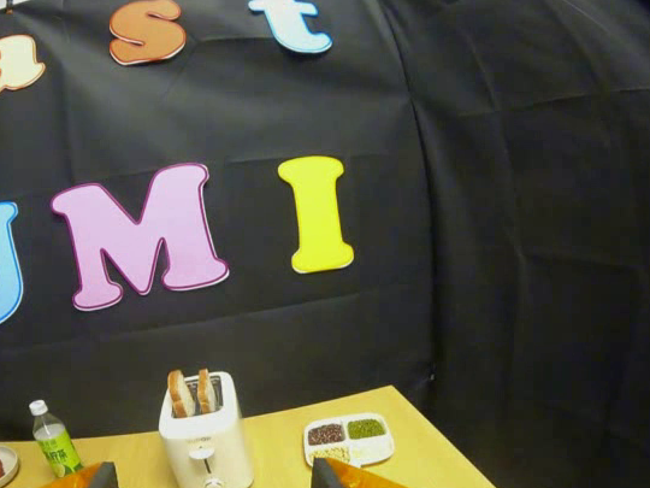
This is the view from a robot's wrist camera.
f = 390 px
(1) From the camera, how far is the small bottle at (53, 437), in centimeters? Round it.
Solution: 44 cm
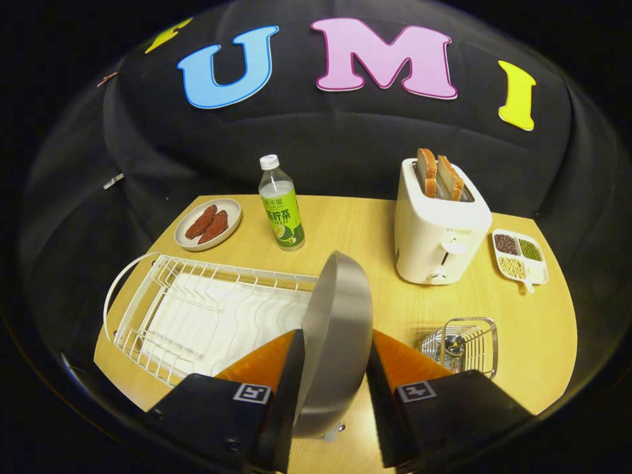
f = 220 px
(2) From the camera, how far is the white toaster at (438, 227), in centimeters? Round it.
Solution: 23 cm
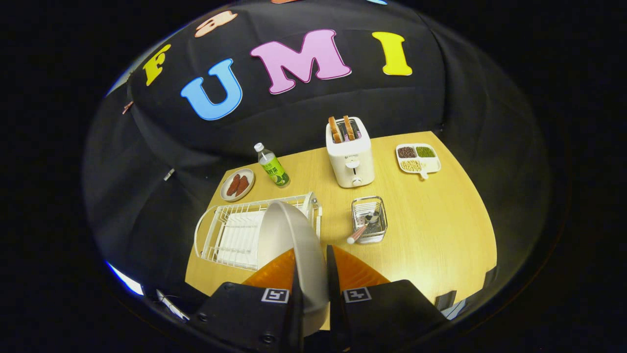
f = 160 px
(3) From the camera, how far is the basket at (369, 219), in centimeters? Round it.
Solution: 38 cm
